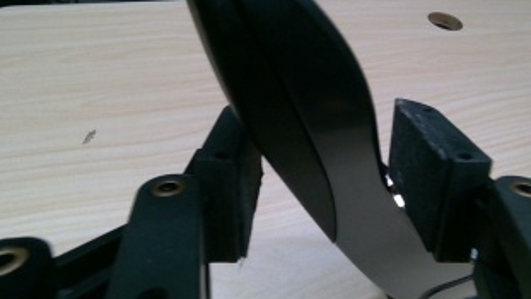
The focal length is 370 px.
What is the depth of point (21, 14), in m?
0.397
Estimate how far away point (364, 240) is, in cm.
11.1
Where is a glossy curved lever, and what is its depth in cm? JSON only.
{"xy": [282, 58], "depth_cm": 6.7}
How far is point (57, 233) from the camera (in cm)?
23.7
